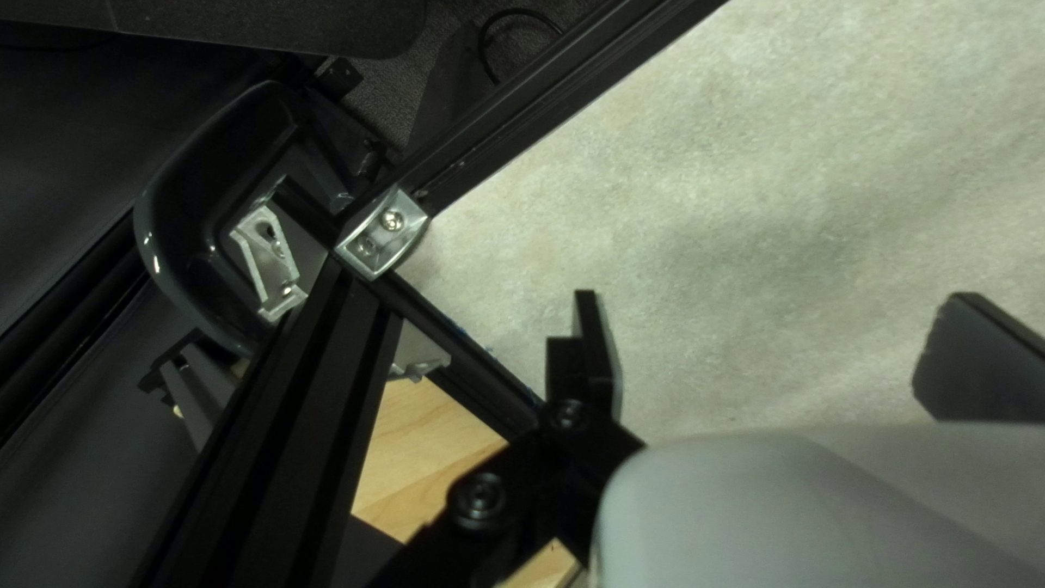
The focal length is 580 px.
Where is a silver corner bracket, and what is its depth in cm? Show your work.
Pixel: (382, 231)
Endpoints: (350, 264), (413, 201)
Span in the image = √((413 - 350)² + (264 - 201)²) = 89 px
Actual span ≈ 3.4 cm
Depth = focal length · actual span / span in the image = 580 · 3.4 / 89 = 22.2 cm
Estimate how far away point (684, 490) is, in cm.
7.3
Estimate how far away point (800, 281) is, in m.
0.252
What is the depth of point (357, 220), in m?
0.221
